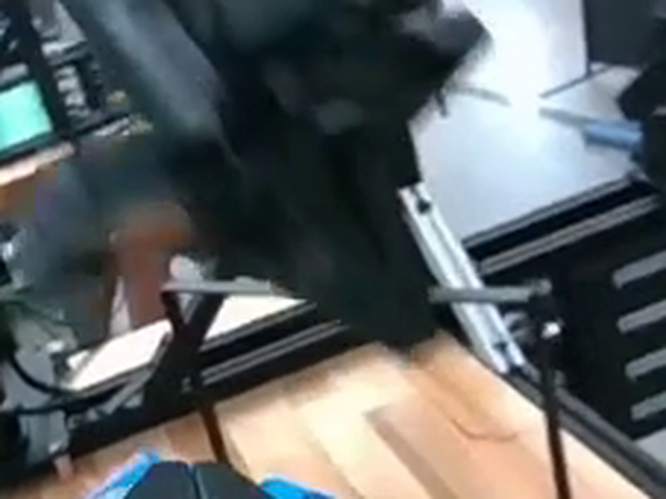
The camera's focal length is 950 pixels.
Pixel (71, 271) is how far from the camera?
About 28 centimeters.

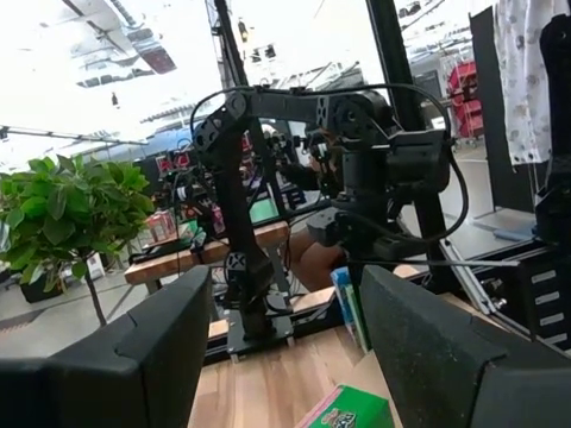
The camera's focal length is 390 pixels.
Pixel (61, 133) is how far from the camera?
About 467 centimeters.

